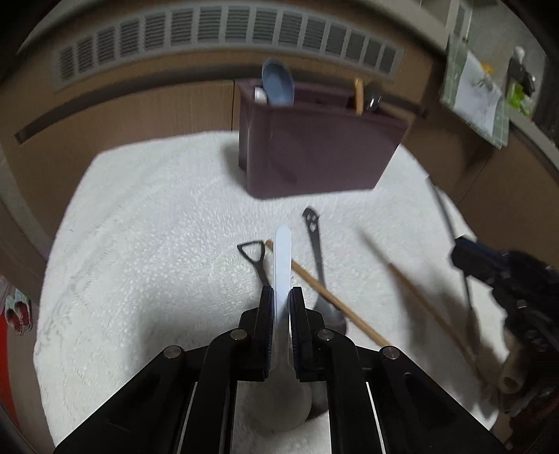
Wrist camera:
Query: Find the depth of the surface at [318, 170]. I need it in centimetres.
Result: About 21.2 cm.
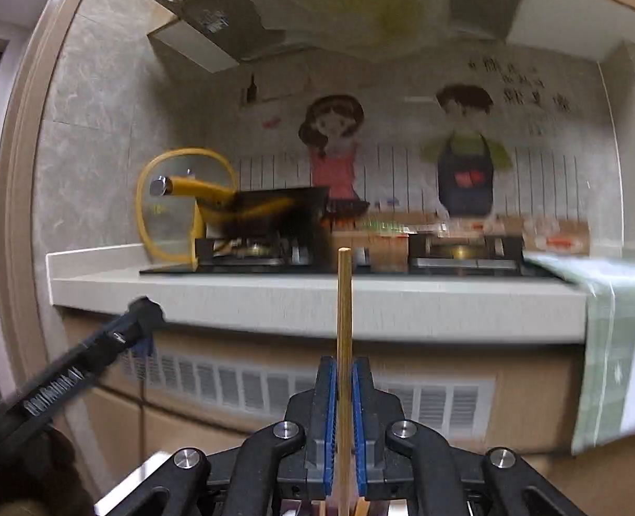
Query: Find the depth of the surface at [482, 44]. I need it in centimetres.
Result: About 73.8 cm.
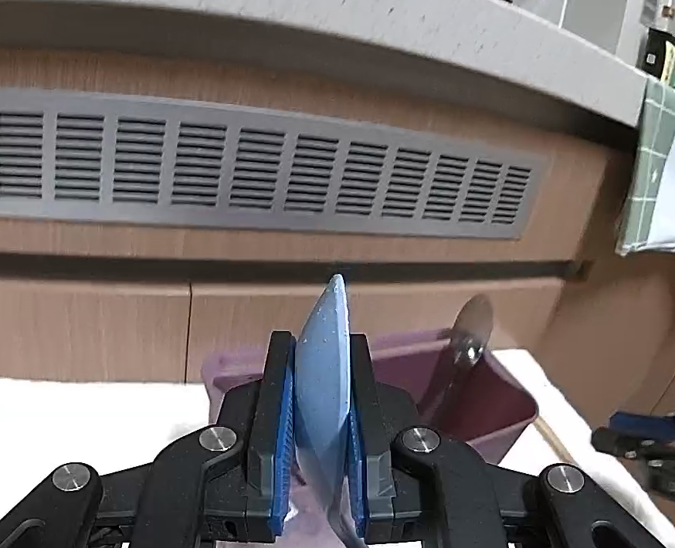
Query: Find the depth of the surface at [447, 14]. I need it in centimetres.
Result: About 25.8 cm.
